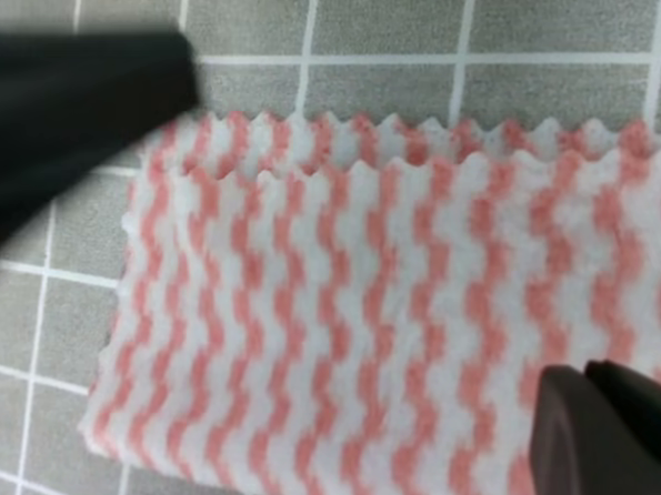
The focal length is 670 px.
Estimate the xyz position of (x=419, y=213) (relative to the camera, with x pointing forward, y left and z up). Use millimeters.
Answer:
(189, -25, 9)

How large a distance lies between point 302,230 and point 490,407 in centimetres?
7.4

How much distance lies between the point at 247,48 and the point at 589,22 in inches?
4.00

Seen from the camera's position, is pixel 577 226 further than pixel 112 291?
No

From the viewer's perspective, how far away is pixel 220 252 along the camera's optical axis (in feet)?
0.71

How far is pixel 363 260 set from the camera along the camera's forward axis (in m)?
0.20

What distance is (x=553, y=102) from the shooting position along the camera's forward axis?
179 mm

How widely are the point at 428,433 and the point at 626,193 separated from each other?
0.08 metres

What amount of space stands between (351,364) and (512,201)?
0.209 ft

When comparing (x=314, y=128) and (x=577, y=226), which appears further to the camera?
(x=314, y=128)

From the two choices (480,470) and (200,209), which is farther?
(200,209)

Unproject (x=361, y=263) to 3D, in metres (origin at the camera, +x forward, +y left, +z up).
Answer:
(0.196, -0.009, -0.005)

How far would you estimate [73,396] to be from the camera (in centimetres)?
24.0

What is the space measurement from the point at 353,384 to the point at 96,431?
3.90 inches

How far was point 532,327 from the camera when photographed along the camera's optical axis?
0.17 meters

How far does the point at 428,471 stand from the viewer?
0.18 meters

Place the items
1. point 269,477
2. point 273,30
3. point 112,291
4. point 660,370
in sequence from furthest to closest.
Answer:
point 112,291 → point 273,30 → point 269,477 → point 660,370

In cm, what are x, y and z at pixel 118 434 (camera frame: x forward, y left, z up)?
(22.7, 7.2, -6.4)

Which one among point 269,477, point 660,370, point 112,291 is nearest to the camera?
point 660,370

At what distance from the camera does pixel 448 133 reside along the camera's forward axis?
18.9 centimetres

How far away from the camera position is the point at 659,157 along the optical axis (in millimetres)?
166

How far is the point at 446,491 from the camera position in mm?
180
